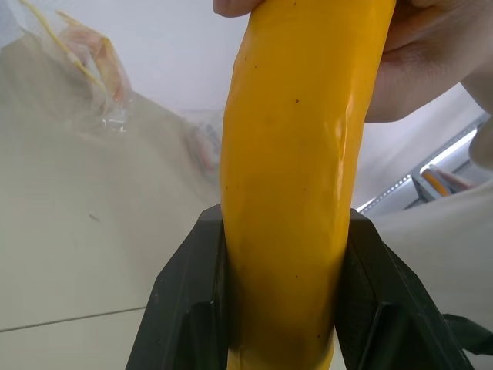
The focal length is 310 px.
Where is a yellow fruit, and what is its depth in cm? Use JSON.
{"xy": [310, 53], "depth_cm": 6.2}
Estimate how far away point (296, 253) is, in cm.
6.2
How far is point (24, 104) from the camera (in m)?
0.31
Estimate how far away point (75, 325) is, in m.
0.20
